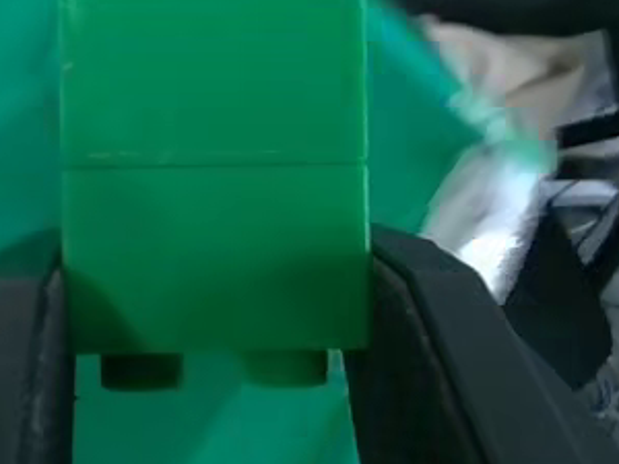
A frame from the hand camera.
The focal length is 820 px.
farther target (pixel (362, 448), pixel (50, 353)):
Pixel (362, 448).
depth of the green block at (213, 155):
85 mm.
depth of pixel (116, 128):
84 mm.
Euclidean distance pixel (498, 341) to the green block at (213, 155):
33 mm.
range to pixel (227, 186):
85 mm.
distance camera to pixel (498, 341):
72 mm.
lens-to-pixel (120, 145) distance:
84 mm.
